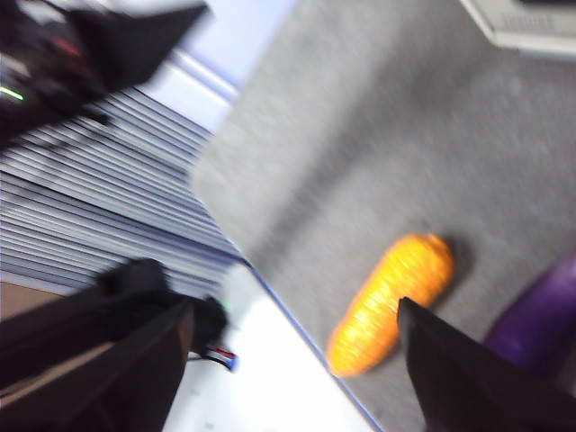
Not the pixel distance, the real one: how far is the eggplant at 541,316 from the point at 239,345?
~32 cm.
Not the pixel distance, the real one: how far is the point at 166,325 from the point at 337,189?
~36 cm.
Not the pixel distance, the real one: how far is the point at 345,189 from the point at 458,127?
~13 cm.
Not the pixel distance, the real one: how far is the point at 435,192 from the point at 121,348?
~31 cm.
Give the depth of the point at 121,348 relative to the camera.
~9 cm.
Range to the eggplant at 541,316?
~25 cm.
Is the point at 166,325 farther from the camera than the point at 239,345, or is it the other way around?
The point at 239,345.
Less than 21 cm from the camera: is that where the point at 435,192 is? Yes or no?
No.
